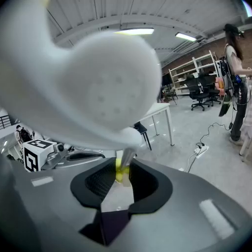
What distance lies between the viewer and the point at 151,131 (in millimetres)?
1932

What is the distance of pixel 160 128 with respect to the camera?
6.210 feet

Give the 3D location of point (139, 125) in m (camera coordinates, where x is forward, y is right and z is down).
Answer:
(1.461, 0.259, -0.005)

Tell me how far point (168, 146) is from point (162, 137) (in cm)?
34.4

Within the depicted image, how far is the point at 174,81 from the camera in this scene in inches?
157.65

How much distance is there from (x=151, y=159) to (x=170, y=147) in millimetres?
412

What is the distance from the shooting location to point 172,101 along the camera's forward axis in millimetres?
3625

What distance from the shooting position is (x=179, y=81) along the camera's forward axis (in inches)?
146.07

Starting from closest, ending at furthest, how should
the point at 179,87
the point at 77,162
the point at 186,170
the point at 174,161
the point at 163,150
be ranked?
the point at 77,162 < the point at 186,170 < the point at 174,161 < the point at 163,150 < the point at 179,87

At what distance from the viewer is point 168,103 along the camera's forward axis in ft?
3.15

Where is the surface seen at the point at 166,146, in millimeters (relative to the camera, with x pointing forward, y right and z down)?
(1273, 748, 376)

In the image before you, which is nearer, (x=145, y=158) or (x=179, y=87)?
(x=145, y=158)

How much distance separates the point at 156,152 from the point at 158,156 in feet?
0.35

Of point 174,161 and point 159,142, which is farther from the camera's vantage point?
point 159,142

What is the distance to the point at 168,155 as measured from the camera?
1071mm

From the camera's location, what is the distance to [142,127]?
137.4 cm

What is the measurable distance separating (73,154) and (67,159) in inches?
1.12
